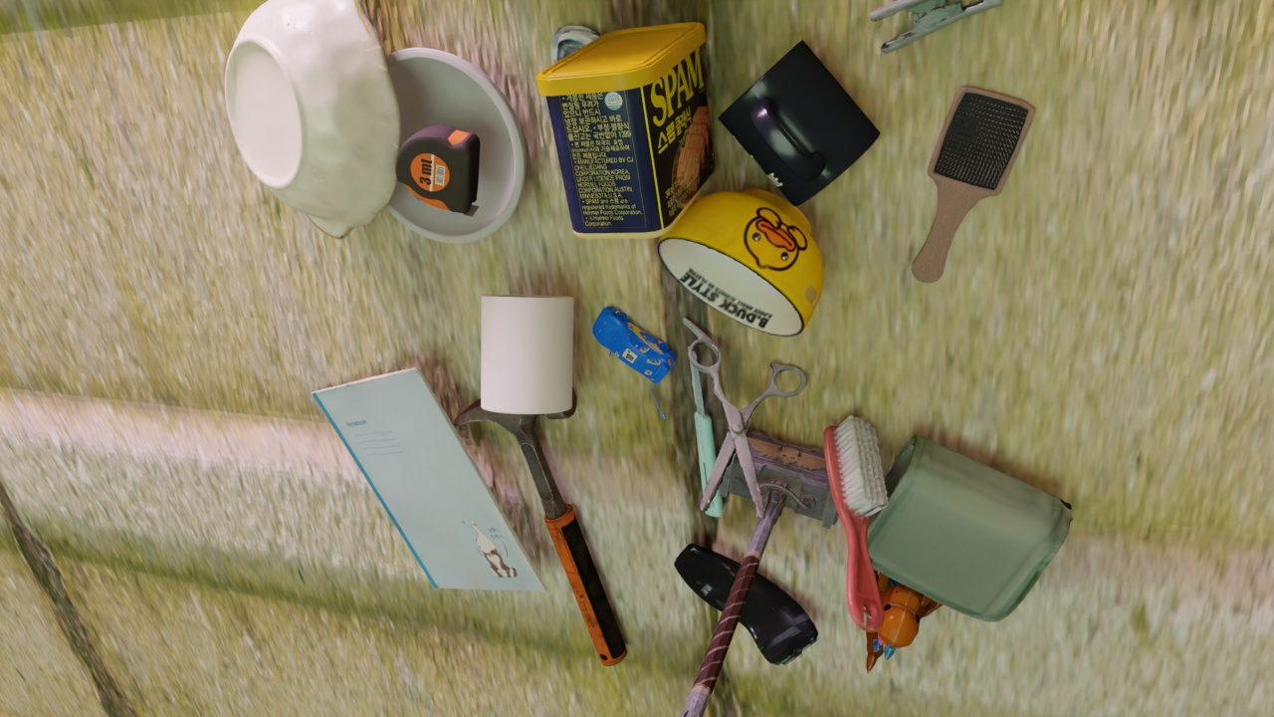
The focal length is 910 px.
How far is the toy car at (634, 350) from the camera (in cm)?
73.2
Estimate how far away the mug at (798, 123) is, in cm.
57.7
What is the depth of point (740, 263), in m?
0.603
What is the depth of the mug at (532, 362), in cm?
75.4
